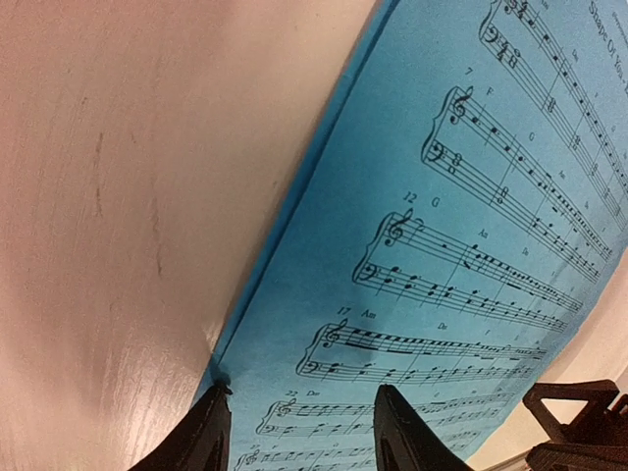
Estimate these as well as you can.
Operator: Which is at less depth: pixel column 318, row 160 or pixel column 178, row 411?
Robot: pixel column 318, row 160
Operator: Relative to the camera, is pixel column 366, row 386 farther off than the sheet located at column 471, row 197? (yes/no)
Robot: yes
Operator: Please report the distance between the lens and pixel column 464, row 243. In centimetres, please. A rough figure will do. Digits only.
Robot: 9
